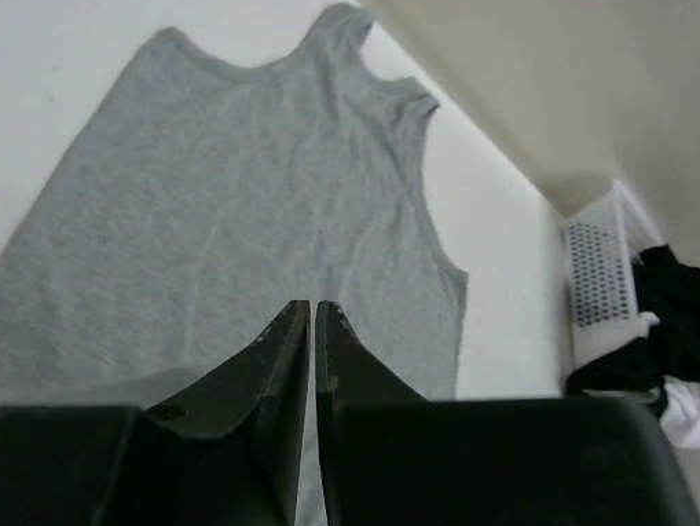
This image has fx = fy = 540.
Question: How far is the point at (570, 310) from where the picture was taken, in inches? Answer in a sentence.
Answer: The distance from the camera to the point at (570, 310) is 33.1 in.

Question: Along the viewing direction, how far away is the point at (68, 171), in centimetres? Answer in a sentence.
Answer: The range from the camera to the point at (68, 171) is 32.8 cm.

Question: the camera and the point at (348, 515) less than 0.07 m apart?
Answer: Yes

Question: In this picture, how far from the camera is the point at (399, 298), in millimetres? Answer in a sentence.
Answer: The point at (399, 298) sits 538 mm from the camera.

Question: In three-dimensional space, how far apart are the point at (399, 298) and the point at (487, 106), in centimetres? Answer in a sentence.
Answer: The point at (487, 106) lies at a distance from the point at (399, 298) of about 39.8 cm.

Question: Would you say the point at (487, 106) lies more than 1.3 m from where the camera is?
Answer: No

